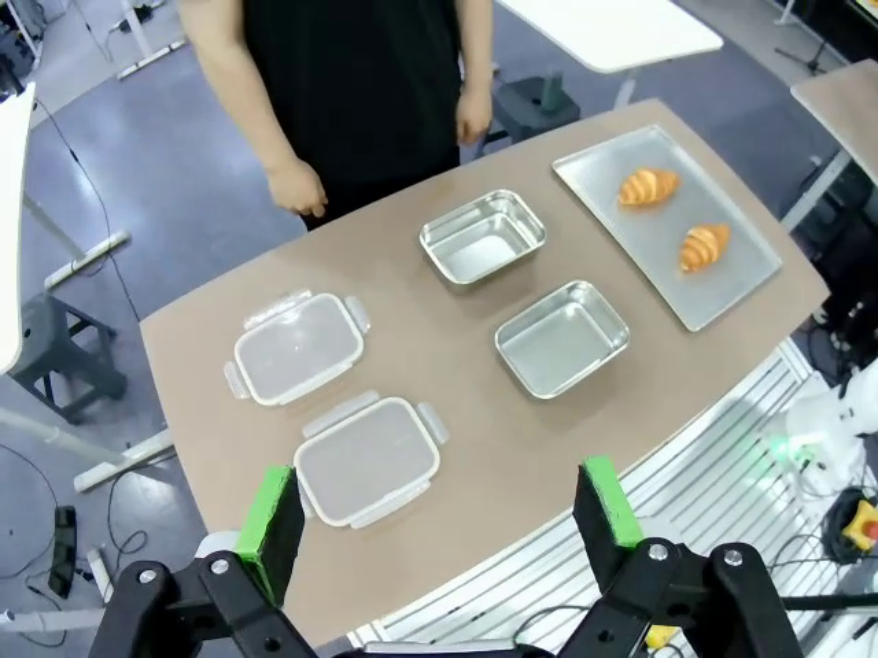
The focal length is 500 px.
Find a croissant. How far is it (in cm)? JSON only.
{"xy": [705, 243], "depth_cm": 78.0}
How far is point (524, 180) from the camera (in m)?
0.884
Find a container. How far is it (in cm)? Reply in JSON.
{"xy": [571, 332], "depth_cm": 75.5}
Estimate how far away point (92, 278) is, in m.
1.849
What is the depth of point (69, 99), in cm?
240.5
